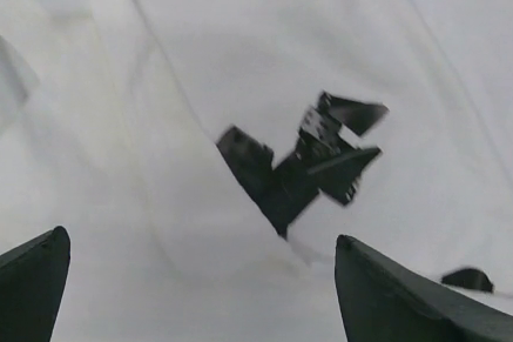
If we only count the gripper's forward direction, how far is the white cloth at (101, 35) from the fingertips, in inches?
It's 6.3 in.
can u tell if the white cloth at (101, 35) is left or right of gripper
Easy: left.
